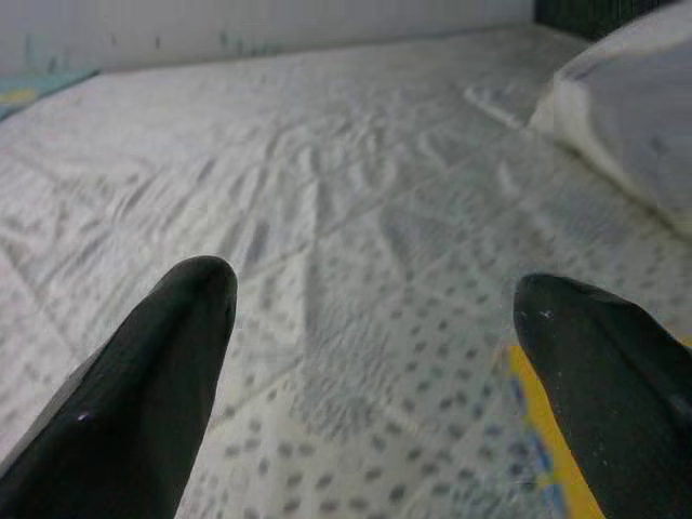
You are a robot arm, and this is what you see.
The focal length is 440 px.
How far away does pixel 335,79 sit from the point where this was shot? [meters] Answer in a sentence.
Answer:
The range from the camera to pixel 335,79 is 0.94 m.
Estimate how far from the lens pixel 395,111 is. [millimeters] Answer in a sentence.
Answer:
In camera coordinates, pixel 395,111 has a depth of 716 mm.
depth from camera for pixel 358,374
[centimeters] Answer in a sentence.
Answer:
In this image, the depth of pixel 358,374 is roughly 27 cm.
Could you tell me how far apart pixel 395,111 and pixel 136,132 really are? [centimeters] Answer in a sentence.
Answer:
Pixel 395,111 and pixel 136,132 sit about 44 cm from each other.
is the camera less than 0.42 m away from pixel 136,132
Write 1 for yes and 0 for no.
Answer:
0
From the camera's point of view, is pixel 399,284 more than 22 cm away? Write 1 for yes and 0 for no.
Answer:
1
